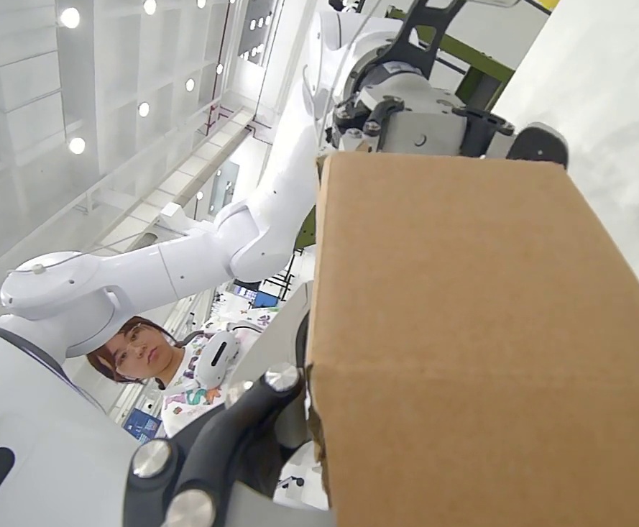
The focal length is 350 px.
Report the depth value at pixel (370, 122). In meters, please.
~0.21 m
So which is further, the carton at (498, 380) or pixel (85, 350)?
pixel (85, 350)
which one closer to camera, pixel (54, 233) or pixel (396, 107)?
pixel (396, 107)
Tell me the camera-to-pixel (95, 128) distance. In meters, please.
~4.71 m
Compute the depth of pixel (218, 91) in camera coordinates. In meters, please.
~6.55 m
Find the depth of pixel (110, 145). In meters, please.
~5.07 m
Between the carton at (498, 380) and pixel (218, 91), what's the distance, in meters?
~7.51 m
